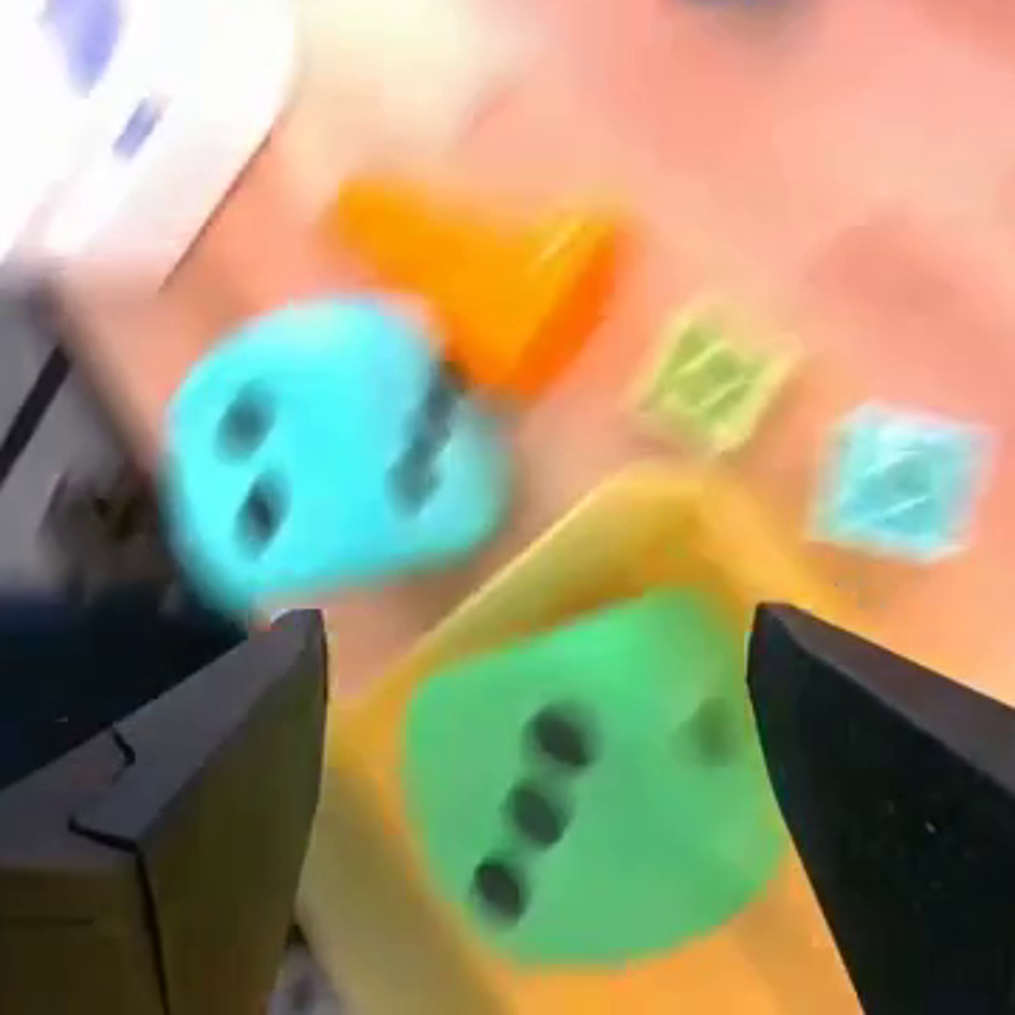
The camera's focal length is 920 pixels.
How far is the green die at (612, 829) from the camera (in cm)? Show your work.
Actual span ≈ 7.6 cm
Endpoints: (541, 636), (657, 951)
Span in the image = √((657 − 541)² + (951 − 636)²) = 336 px
Depth = focal length × actual span / span in the image = 920 × 7.6 / 336 = 20.8 cm
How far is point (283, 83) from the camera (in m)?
0.36
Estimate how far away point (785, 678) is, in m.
0.10
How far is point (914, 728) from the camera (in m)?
0.07
